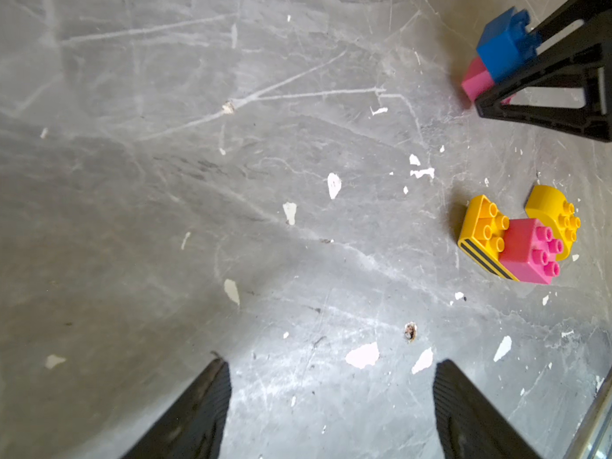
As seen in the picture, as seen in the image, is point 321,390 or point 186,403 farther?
point 321,390

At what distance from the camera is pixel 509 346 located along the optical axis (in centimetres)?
22.7

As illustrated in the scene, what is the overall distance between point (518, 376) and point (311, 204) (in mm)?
222

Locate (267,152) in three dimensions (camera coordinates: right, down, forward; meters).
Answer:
(-0.018, -0.035, 0.141)

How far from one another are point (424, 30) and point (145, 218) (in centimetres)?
20.8

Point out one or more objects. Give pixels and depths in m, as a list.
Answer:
- pink brick [474,83]: 0.187 m
- blue brick [505,43]: 0.160 m

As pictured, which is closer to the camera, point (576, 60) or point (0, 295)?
point (0, 295)

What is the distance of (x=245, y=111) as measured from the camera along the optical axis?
0.137 meters

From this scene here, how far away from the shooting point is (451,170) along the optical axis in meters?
0.203

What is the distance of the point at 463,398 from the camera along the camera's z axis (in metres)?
0.076

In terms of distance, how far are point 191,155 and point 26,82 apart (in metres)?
0.054

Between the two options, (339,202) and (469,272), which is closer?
(339,202)

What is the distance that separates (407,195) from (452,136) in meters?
0.064

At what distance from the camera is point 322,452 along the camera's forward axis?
15.1 centimetres

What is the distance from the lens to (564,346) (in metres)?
0.268

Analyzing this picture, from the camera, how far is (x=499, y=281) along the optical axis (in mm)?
223

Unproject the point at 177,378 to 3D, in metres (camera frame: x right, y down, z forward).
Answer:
(-0.050, 0.054, 0.123)

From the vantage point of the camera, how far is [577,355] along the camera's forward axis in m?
0.280
